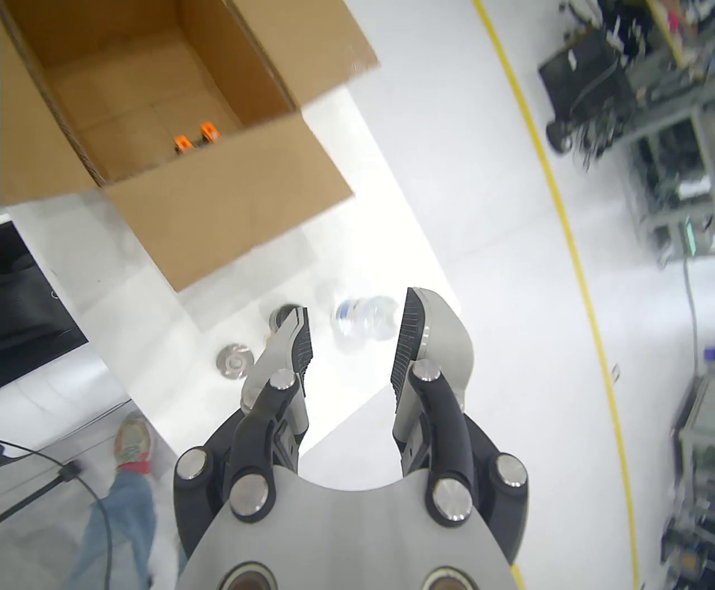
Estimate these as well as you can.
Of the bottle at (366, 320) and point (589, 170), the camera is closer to the bottle at (366, 320).
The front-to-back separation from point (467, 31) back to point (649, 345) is 0.76 meters.
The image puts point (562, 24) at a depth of 2.26 meters.
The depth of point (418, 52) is 1.46 meters.
